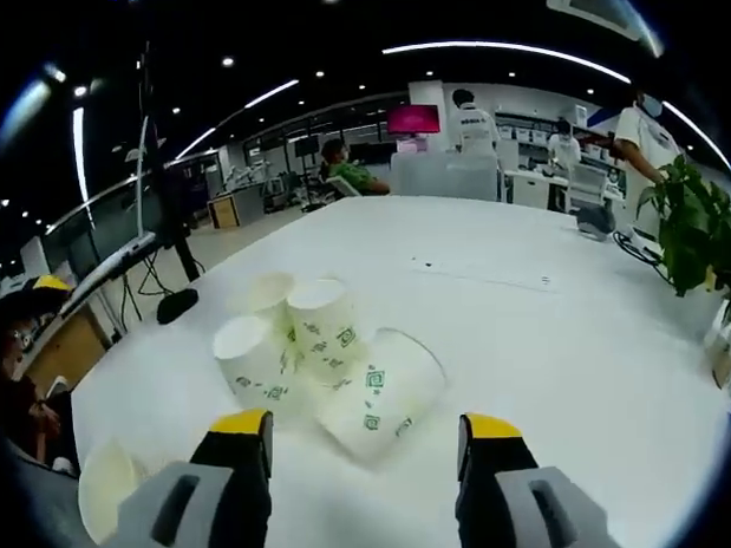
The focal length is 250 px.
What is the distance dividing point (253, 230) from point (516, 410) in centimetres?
421.4

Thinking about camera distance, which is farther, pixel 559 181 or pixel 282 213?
pixel 282 213

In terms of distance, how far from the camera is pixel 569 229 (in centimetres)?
54.9

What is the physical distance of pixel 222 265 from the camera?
56.8 centimetres

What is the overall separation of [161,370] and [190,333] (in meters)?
0.083

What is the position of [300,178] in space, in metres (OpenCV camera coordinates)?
(-1.329, -1.989, 4.782)

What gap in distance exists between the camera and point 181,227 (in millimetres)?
496

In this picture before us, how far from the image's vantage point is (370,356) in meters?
0.165

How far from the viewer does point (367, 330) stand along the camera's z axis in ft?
0.933

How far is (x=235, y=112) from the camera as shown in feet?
12.142

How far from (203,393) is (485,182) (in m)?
1.013

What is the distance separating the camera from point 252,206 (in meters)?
4.456

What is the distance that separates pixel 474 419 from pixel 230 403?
0.226 meters

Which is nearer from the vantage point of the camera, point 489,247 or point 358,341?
point 358,341

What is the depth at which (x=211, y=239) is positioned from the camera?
12.950 feet

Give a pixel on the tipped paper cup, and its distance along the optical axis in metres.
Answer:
[380, 395], 0.139 metres

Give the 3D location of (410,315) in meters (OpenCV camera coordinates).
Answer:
(0.055, 0.051, 0.300)

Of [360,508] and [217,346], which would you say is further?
[217,346]
